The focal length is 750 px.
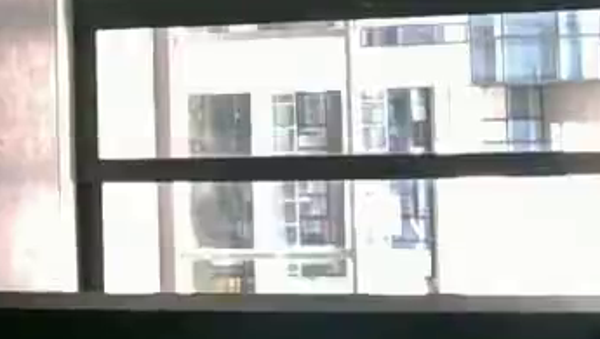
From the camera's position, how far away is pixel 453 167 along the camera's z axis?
1.854 m

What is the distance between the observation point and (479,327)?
37.3 cm

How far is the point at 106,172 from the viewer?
6.518ft

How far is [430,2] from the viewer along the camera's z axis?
6.044ft

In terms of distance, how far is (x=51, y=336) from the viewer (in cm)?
39.6
